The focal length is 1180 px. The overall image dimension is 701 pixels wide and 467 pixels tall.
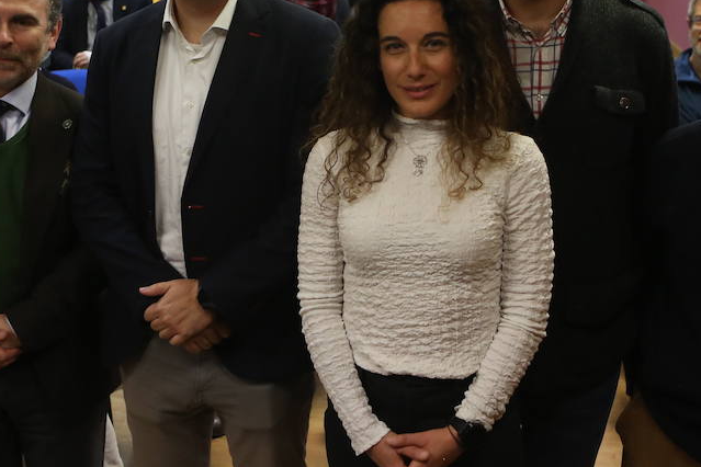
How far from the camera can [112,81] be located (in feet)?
7.00

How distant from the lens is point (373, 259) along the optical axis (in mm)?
1824

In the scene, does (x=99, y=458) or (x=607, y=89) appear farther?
(x=99, y=458)

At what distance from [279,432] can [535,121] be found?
2.43ft

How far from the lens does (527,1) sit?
202 centimetres

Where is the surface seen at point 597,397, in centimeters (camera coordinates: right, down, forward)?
(43, 28, 211)

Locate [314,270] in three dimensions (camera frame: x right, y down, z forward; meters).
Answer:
(-0.06, 0.06, 1.88)

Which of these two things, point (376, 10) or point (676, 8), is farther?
point (676, 8)

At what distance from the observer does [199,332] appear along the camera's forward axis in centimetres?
208

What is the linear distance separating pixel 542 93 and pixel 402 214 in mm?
402

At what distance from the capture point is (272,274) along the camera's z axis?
2043 millimetres

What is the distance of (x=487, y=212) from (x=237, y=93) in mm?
531

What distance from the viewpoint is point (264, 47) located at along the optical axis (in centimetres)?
210

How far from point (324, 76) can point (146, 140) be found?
341mm

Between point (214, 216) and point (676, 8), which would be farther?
point (676, 8)

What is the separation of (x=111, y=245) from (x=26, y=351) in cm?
28

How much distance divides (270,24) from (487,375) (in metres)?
0.74

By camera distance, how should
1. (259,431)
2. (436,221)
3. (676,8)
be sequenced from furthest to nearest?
(676,8) > (259,431) > (436,221)

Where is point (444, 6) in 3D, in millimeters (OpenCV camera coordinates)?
(147, -355, 1831)

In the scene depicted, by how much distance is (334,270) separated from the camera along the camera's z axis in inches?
74.1

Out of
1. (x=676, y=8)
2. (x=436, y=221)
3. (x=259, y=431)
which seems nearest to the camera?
(x=436, y=221)

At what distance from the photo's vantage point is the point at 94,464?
7.81ft

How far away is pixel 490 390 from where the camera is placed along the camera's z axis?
6.03 feet
